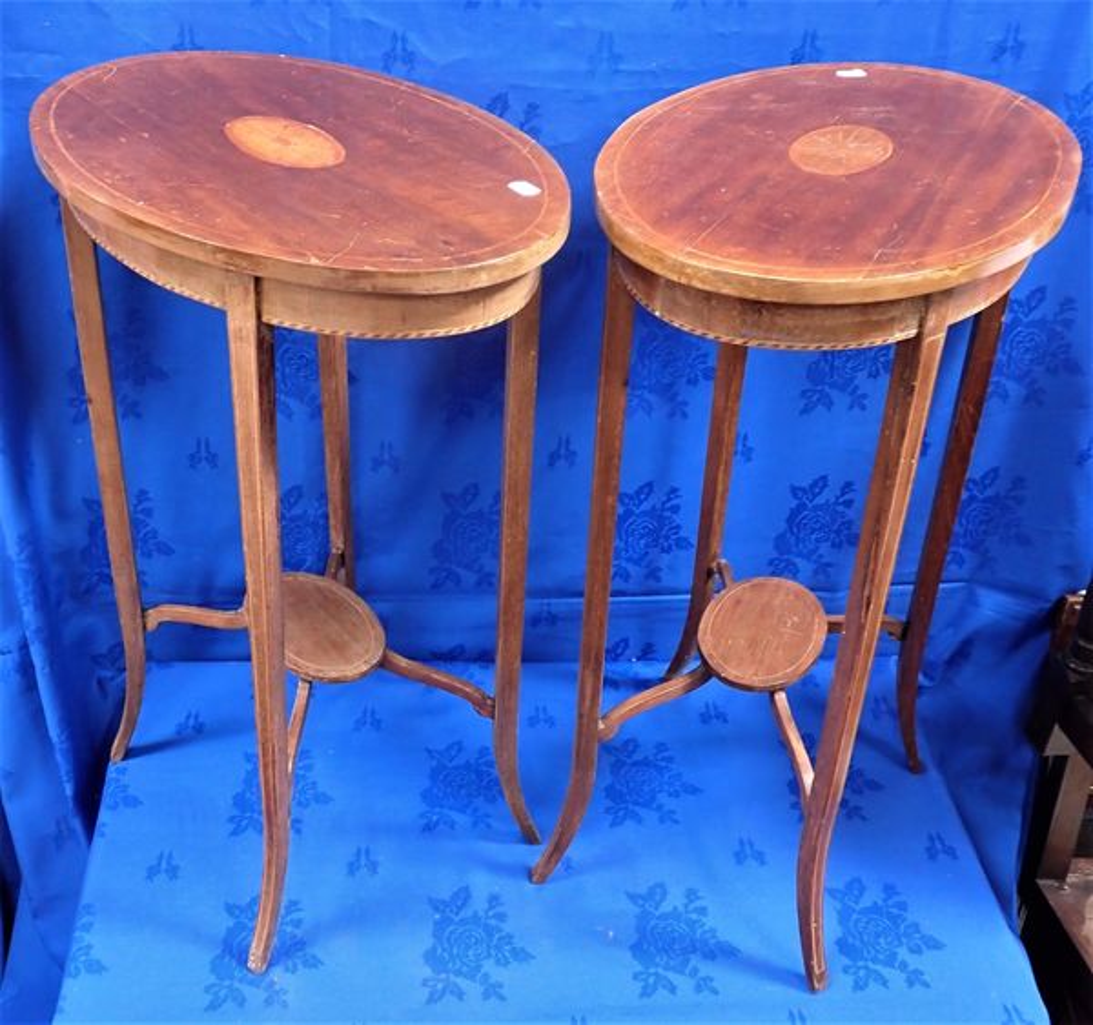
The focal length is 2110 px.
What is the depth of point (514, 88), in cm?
201.1
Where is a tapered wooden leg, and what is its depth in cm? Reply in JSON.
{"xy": [864, 616], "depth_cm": 184.2}
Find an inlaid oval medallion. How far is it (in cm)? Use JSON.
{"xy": [285, 142], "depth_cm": 178.4}
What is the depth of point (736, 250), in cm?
166.5
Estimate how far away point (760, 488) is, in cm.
229.2
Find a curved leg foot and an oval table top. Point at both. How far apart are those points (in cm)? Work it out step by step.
Curved leg foot: at (259, 588), depth: about 182.7 cm
Oval table top: at (301, 170), depth: about 174.7 cm
Offset across the image: about 35.3 cm
Depth offset = 182.7 - 174.7 = 8.0 cm
Distance = sqrt(offset across the image^2 + depth offset^2) = sqrt(35.3^2 + 8.0^2) = 36.2 cm
